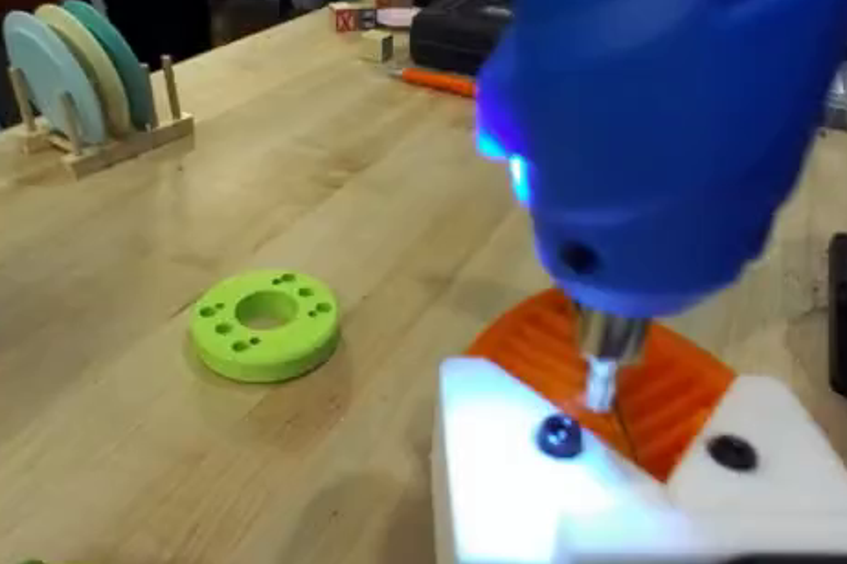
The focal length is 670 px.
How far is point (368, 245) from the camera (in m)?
0.508
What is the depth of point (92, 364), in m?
0.390
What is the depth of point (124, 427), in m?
0.355
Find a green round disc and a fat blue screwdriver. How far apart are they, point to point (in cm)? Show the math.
Green round disc: pixel (263, 331), depth: about 39.3 cm
Fat blue screwdriver: pixel (660, 70), depth: about 10.1 cm
Gap in the image plane: about 14.1 cm
Depth gap = 39.3 - 10.1 = 29.2 cm
Straight-line distance = sqrt(gap in the image plane^2 + depth gap^2) = sqrt(14.1^2 + 29.2^2) = 32.4 cm
